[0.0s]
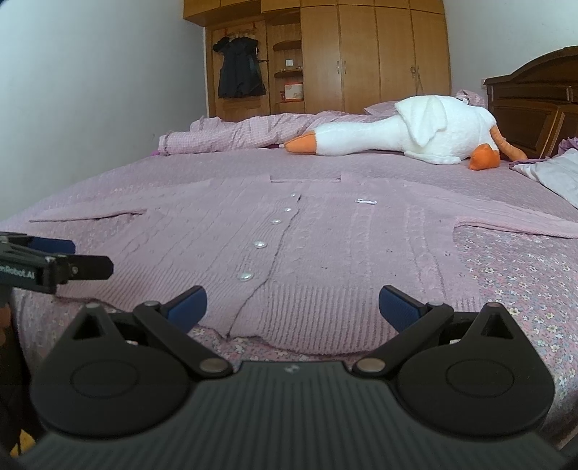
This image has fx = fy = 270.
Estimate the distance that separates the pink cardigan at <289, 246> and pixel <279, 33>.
365.0 centimeters
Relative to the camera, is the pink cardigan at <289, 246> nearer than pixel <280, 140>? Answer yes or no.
yes
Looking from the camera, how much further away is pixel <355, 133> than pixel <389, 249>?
61.4 centimeters
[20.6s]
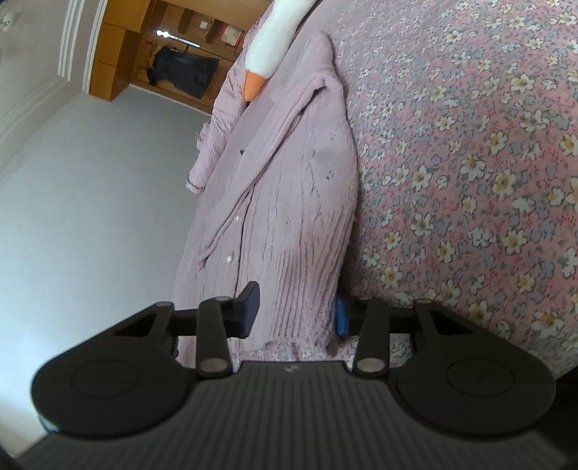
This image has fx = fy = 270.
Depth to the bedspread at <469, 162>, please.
9.8 centimeters
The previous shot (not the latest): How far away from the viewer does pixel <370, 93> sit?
258.5 centimeters
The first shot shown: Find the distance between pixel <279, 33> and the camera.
291.6 centimeters
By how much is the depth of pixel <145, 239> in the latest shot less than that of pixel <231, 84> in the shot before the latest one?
83.3 centimeters
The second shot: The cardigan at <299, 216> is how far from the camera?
21.4 centimeters
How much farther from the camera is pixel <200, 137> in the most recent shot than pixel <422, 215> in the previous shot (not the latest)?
124.1 centimeters
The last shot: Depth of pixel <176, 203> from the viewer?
263.9 centimeters
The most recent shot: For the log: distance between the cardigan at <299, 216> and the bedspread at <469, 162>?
13.9 centimeters
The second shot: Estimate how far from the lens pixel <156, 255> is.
223.7 centimeters
